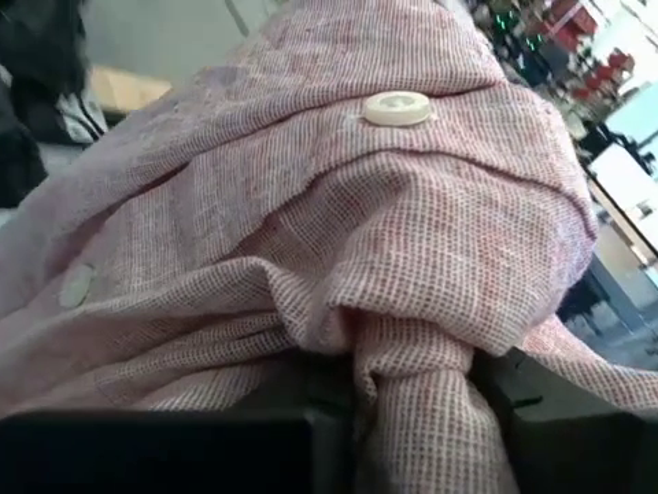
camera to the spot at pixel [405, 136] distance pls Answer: 8.3 cm
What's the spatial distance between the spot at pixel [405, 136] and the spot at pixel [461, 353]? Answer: 4.0 cm
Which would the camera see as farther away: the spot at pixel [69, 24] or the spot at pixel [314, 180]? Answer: the spot at pixel [69, 24]
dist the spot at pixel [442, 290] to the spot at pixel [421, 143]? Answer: 2.9 cm
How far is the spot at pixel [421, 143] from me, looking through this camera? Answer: 8.2 cm
